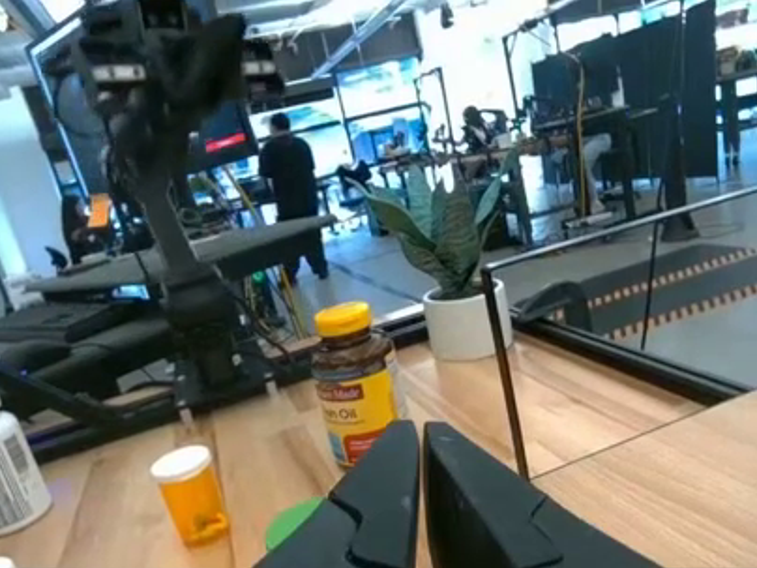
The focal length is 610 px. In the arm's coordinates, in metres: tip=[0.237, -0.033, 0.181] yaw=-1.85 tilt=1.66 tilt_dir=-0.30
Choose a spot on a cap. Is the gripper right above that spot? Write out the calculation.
Cap: at (343, 319)
Going straight down, the gripper lands: below the picture
Offset right in the picture ≈ -0.045 m
Offset up in the picture ≈ 0.371 m
Picture right, in the arm's axes = (cos(yaw), sin(yaw)) = (cos(-1.85), sin(-1.85)) = (-0.276, -0.961)
Picture up, in the arm's axes = (-sin(yaw), cos(yaw)) = (0.961, -0.276)
Move = offset right × picture right + offset up × picture up = -0.045 × (-0.276, -0.961) + 0.371 × (0.961, -0.276) = (0.369, -0.059) m
Goal = tip + move = (0.237, -0.033) + (0.369, -0.059) = (0.606, -0.092) m
Distance to move = √(0.369² + (-0.059)²) = 0.374 m
Lined up (within 0.02 m)? 0.374 ≥ 0.02, so no
